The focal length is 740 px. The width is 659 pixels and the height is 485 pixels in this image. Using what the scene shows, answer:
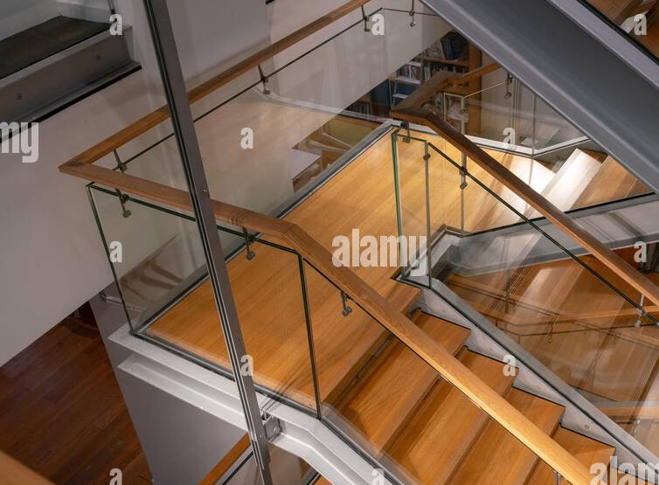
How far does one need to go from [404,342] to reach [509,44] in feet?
4.62

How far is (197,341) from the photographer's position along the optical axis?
3.30m

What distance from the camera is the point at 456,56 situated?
242 inches

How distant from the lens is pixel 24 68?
120 inches

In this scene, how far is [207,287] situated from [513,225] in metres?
1.27

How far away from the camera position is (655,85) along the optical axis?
47.1 inches

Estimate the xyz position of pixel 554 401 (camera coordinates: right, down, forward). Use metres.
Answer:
(0.98, 0.69, 3.13)

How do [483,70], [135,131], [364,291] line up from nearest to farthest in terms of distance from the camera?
[364,291] → [135,131] → [483,70]

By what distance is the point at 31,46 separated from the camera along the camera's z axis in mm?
3111

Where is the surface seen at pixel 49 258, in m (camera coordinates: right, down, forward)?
(-1.22, 0.07, 3.34)

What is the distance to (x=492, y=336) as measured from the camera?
3.13 meters

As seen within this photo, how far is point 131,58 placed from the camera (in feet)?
11.3

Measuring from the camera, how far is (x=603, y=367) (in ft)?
9.21

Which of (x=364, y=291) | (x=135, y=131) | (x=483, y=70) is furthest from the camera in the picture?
(x=483, y=70)

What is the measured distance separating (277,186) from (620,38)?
9.82 feet

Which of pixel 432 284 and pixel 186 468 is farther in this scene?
pixel 186 468

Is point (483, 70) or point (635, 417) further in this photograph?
point (483, 70)

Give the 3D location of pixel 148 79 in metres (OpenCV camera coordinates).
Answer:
(-0.82, -0.74, 3.50)

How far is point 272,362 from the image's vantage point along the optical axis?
3000 mm

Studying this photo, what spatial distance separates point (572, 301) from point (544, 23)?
1754 mm

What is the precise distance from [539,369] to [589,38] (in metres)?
2.11

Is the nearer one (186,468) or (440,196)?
(440,196)

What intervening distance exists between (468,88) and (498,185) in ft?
6.64
